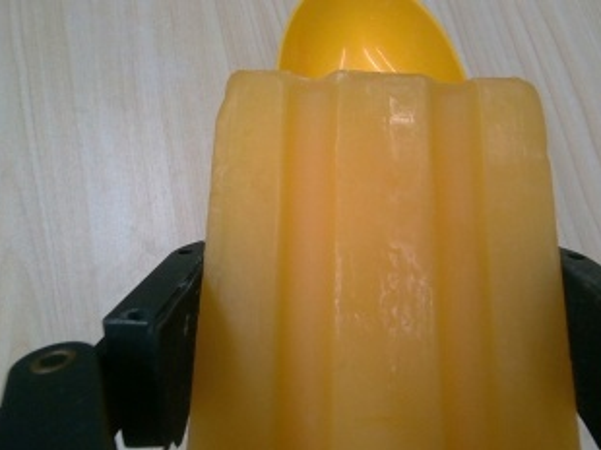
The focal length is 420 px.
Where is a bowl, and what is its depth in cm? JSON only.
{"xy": [367, 37], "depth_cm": 18.3}
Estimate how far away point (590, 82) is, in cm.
23.6
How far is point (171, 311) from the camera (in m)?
0.07
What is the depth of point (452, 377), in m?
0.07
